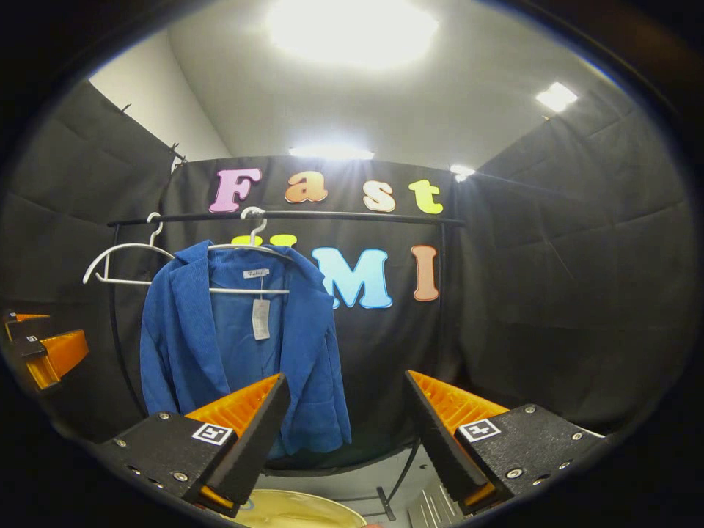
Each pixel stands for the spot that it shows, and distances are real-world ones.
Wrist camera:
dist the spot at pixel (232, 267) to the spot at pixel (420, 136) = 265 centimeters
dist the spot at pixel (191, 321) to the spot at pixel (317, 173) = 113 centimeters
dist the spot at pixel (398, 345) to the spot at pixel (387, 156) = 263 centimeters
